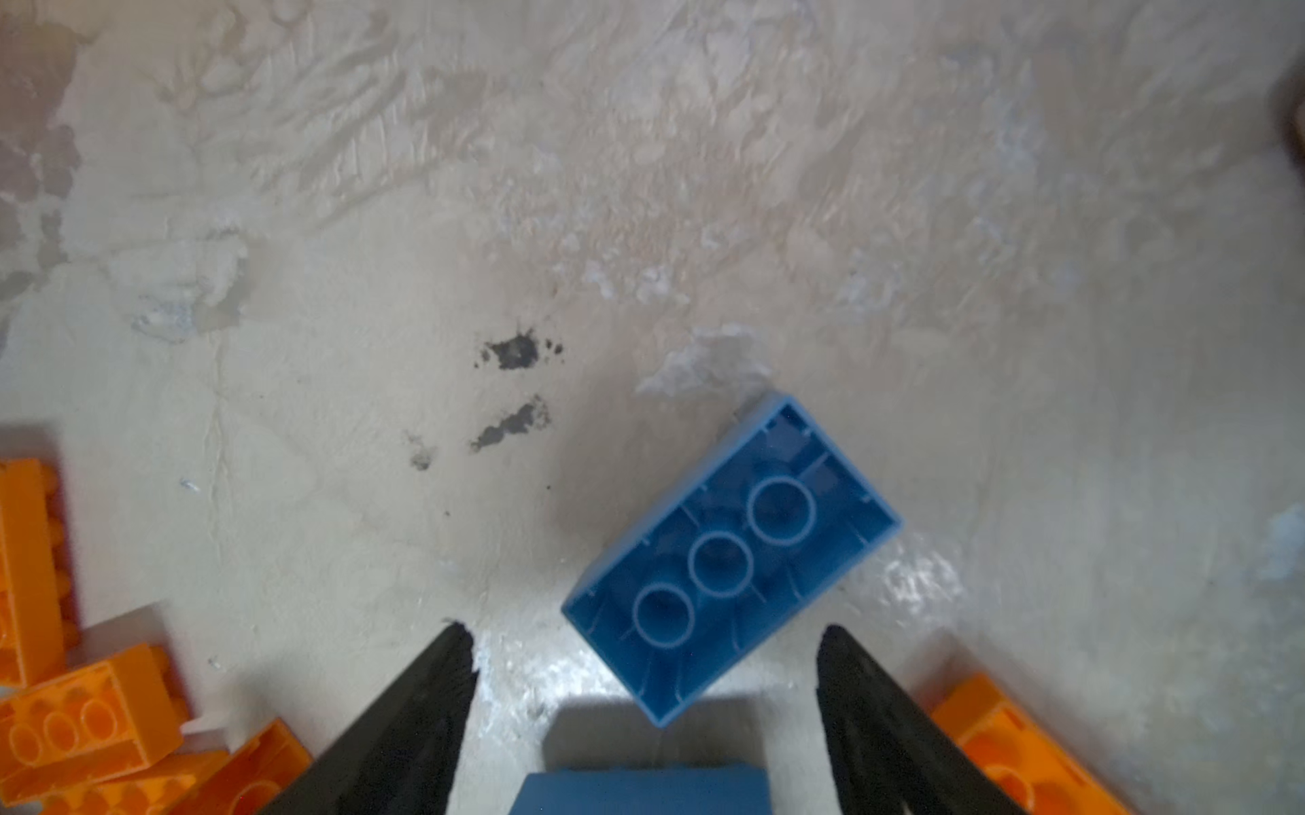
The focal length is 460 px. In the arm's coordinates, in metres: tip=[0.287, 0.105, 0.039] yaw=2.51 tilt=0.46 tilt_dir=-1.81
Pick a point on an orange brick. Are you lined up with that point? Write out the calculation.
Orange brick: pixel (985, 722)
Going straight down, the gripper lands at: (642, 654)
Gap right in the image ≈ 0.070 m
Gap up in the image ≈ -0.012 m
Image right, in the arm's axes = (cos(yaw), sin(yaw)) = (cos(2.51), sin(2.51)) = (-0.807, 0.590)
Image up, in the arm's axes = (-sin(yaw), cos(yaw)) = (-0.590, -0.807)
Move = gap right × image right + gap up × image up = 0.070 × (-0.807, 0.590) + (-0.012) × (-0.590, -0.807) = (-0.049, 0.051) m
Goal = tip + move = (0.287, 0.105) + (-0.049, 0.051) = (0.238, 0.156) m
Length of the move = √((-0.049)² + 0.051²) = 0.071 m
Lined up (within 0.02 m)? 0.071 ≥ 0.02, so no
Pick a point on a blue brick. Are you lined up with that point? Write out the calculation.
Blue brick: pixel (772, 516)
Going straight down, the gripper lands at: (642, 654)
Gap right in the image ≈ 0.027 m
Gap up in the image ≈ 0.028 m
Image right, in the arm's axes = (cos(yaw), sin(yaw)) = (cos(2.51), sin(2.51)) = (-0.807, 0.590)
Image up, in the arm's axes = (-sin(yaw), cos(yaw)) = (-0.590, -0.807)
Move = gap right × image right + gap up × image up = 0.027 × (-0.807, 0.590) + 0.028 × (-0.590, -0.807) = (-0.038, -0.007) m
Goal = tip + move = (0.287, 0.105) + (-0.038, -0.007) = (0.249, 0.098) m
Length of the move = √((-0.038)² + (-0.007)²) = 0.039 m
Lined up (within 0.02 m)? 0.039 ≥ 0.02, so no
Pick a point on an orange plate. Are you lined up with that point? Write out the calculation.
Orange plate: pixel (269, 762)
Going straight down, the gripper lands at: (642, 654)
Gap right in the image ≈ -0.114 m
Gap up in the image ≈ -0.050 m
Image right, in the arm's axes = (cos(yaw), sin(yaw)) = (cos(2.51), sin(2.51)) = (-0.807, 0.590)
Image up, in the arm's axes = (-sin(yaw), cos(yaw)) = (-0.590, -0.807)
Move = gap right × image right + gap up × image up = -0.114 × (-0.807, 0.590) + (-0.050) × (-0.590, -0.807) = (0.121, -0.027) m
Goal = tip + move = (0.287, 0.105) + (0.121, -0.027) = (0.408, 0.078) m
Length of the move = √(0.121² + (-0.027)²) = 0.124 m
Lined up (within 0.02 m)? 0.124 ≥ 0.02, so no
